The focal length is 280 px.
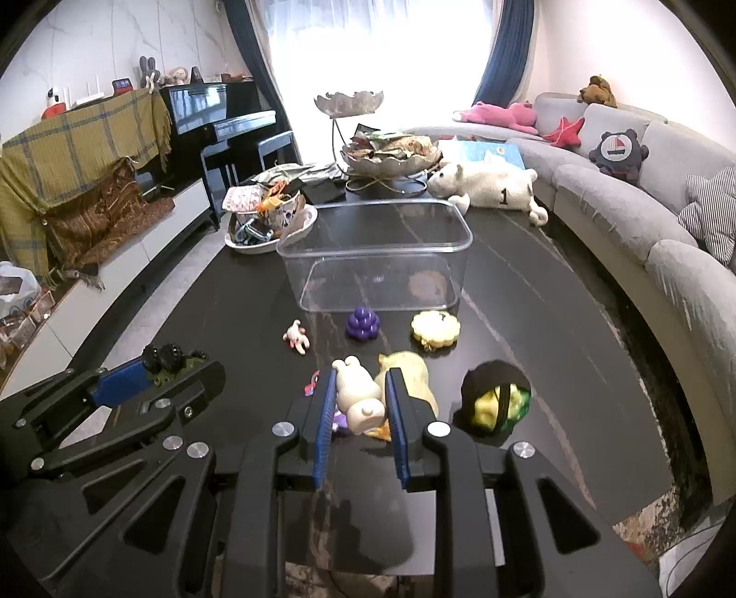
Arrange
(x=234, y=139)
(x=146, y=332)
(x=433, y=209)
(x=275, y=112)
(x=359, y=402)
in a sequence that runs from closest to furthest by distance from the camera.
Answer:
(x=359, y=402) < (x=433, y=209) < (x=146, y=332) < (x=234, y=139) < (x=275, y=112)

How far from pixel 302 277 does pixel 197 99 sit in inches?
86.31

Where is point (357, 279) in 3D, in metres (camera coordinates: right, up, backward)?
(-0.003, 0.023, -0.334)

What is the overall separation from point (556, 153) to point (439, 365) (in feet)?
5.25

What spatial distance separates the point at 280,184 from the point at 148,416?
1.925ft

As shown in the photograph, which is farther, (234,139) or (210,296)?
(234,139)

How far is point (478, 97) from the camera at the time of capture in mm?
2034

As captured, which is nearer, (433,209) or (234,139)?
(433,209)

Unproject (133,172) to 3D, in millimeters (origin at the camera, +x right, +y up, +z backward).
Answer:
(-1310, 733, -1110)

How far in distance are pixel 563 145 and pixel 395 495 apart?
7.401 feet

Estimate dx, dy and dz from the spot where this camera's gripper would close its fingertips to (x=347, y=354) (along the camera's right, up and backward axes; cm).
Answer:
(-1.5, -2.6, -18.6)

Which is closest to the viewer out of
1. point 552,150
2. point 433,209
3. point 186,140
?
point 433,209

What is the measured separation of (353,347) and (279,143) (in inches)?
95.53

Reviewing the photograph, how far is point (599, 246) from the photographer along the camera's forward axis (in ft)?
2.64

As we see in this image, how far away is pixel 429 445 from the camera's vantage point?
0.231 feet

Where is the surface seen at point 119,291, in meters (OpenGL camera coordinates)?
(-1.102, 0.038, -0.948)

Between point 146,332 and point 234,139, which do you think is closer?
point 146,332

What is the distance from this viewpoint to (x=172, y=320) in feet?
1.30

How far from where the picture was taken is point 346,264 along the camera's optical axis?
319mm

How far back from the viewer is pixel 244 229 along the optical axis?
49.6 centimetres

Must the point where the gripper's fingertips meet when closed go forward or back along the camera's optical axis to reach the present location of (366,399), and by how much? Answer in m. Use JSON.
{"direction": "back", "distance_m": 0.022}

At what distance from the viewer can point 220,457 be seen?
0.204ft

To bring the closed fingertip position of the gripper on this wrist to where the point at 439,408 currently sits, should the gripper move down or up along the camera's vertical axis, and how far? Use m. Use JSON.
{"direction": "down", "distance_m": 0.068}

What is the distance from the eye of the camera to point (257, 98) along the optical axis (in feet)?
7.32

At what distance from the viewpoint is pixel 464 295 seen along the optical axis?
372 mm

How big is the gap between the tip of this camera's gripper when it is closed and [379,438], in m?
0.14

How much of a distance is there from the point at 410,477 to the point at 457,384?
0.23 meters
